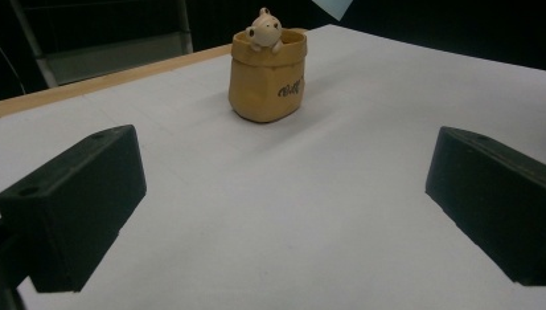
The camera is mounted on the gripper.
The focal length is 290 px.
From where this photo was taken, how far away is the pot, in cm? Just the number.
27.1
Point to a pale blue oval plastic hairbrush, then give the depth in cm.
can't see any pale blue oval plastic hairbrush
